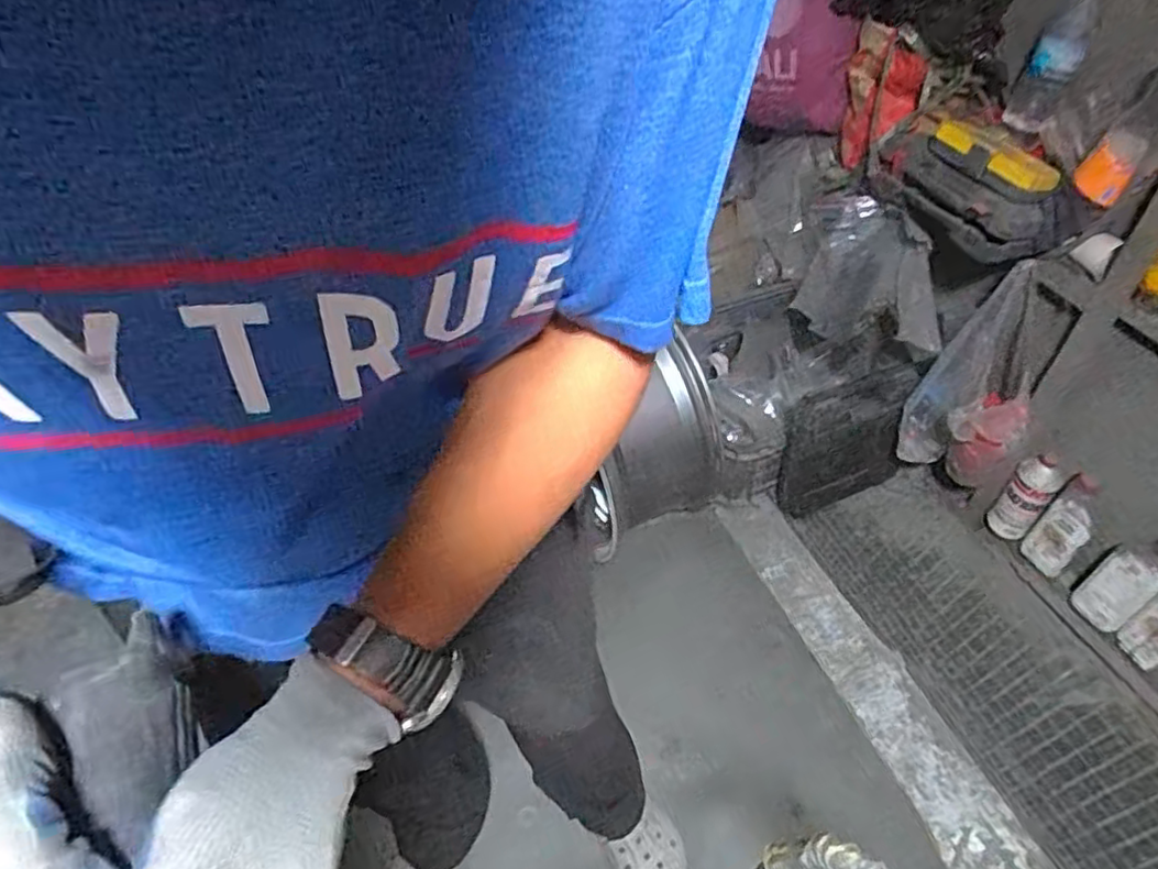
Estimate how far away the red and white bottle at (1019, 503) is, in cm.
144.1
